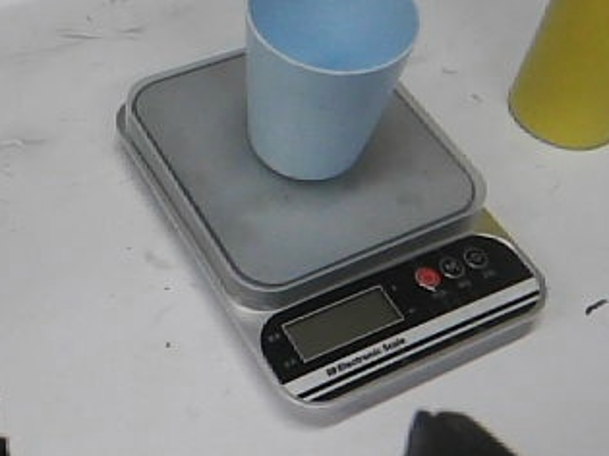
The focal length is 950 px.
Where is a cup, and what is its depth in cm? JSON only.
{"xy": [331, 22], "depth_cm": 44.4}
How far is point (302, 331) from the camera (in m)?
0.42
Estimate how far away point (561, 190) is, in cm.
52.0
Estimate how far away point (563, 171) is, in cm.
52.9
